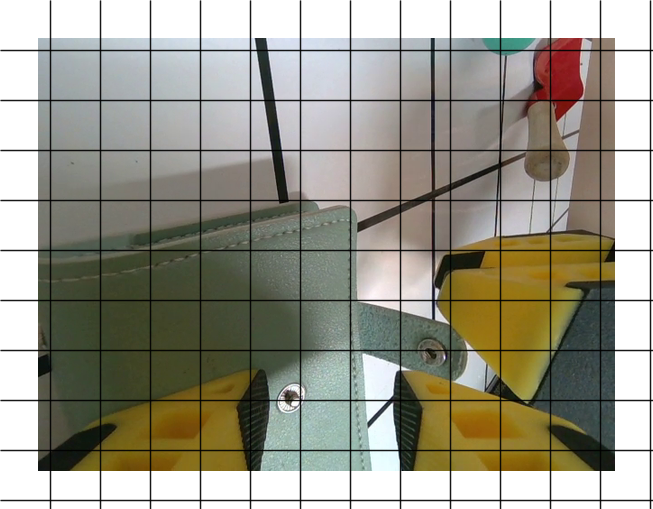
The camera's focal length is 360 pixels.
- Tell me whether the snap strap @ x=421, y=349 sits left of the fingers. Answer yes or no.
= no
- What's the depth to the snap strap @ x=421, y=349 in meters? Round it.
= 0.11
